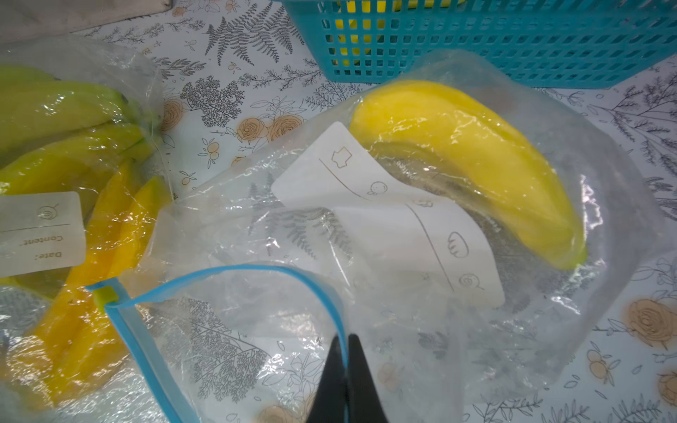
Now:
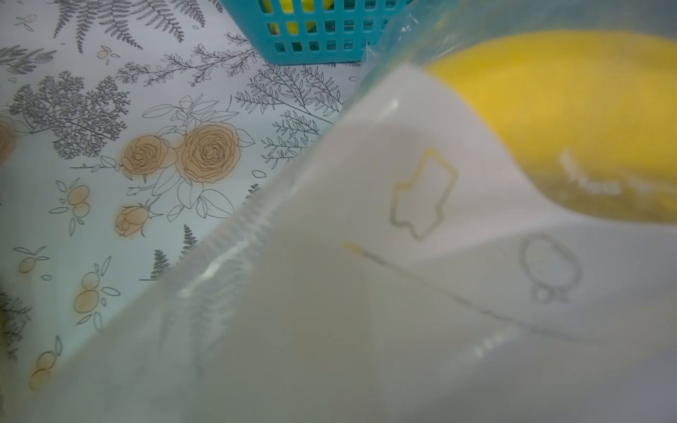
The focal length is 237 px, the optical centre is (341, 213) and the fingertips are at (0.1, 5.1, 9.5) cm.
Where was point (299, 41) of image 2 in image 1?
[349, 70]
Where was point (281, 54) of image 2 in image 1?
[337, 76]
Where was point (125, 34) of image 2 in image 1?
[245, 55]
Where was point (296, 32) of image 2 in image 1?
[347, 65]
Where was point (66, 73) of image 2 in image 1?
[210, 77]
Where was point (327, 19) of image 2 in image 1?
[366, 59]
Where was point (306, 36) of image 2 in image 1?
[353, 67]
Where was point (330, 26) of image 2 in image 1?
[368, 62]
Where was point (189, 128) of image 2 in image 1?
[276, 116]
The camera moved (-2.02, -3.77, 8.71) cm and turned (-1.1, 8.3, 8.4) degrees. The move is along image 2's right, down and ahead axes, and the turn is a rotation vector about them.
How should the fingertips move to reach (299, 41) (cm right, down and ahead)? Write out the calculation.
Same point in image 1: (349, 70)
Lens distortion: small, but non-square pixels can throw off triangulation
Depth by eye: about 15.2 cm
Right of the camera: about -2.7 cm
Down from the camera: about -10.3 cm
From the fingertips = (right, down, depth) - fingertips = (-2.7, -10.3, 15.2) - (0.1, 5.1, 9.5) = (-2.8, -15.4, 5.7) cm
Between the fingers? no
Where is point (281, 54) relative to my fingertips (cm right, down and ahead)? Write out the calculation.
Same point in image 1: (337, 76)
Lens distortion: small, but non-square pixels can throw off triangulation
Depth by eye: about 16.1 cm
Right of the camera: about -4.1 cm
Down from the camera: about -10.1 cm
From the fingertips = (right, down, depth) - fingertips = (-4.1, -10.1, 16.1) - (0.1, 5.1, 9.5) = (-4.2, -15.2, 6.6) cm
Between the fingers? no
